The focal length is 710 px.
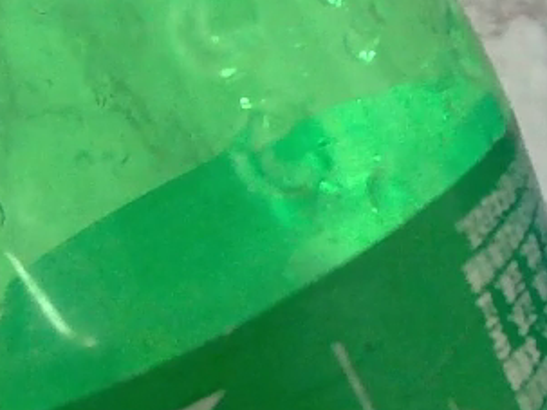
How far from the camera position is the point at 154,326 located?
1.96 inches

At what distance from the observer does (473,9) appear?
0.369 ft

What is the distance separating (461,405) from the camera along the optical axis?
5.1 centimetres

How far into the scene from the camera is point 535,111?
11.2 cm

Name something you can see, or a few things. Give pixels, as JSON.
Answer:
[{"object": "green soda bottle", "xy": [199, 154]}]

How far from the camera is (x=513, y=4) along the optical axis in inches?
4.37

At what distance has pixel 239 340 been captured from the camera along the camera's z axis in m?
0.050

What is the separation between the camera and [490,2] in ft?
0.367
